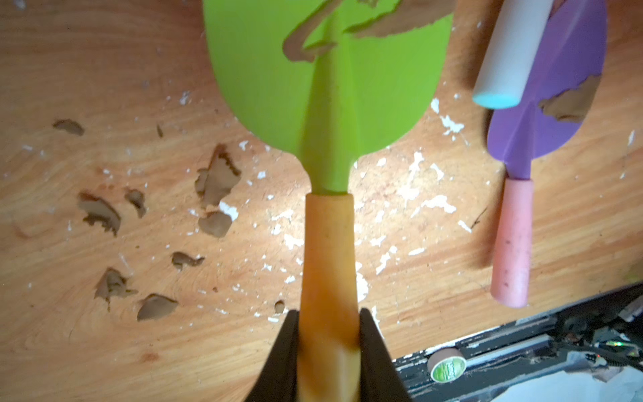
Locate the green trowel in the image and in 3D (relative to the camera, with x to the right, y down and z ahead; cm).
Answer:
[260,87], at (-2.1, -3.3, 7.3)

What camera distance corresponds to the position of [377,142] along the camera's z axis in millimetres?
80

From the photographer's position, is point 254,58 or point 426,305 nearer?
point 254,58

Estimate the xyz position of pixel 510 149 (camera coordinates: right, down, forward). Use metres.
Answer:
(0.142, -0.033, 0.173)

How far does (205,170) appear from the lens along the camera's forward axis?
15.7cm

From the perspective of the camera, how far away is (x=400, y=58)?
72 millimetres

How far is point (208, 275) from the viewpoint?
19.0 cm

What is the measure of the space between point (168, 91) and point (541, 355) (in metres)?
0.482

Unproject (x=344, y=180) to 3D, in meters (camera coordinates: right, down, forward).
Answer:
(0.006, -0.005, 0.076)

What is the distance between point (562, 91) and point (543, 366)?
34.7 cm

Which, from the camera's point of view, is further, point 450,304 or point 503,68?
point 450,304

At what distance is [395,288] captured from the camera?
22.1cm

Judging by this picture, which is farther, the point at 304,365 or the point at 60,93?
the point at 60,93

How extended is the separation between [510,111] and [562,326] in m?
0.279

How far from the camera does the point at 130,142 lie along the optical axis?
14.5 centimetres

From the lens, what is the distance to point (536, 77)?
15.4cm

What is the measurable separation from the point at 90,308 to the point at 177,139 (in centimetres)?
16.4

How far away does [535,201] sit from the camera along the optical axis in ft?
0.658
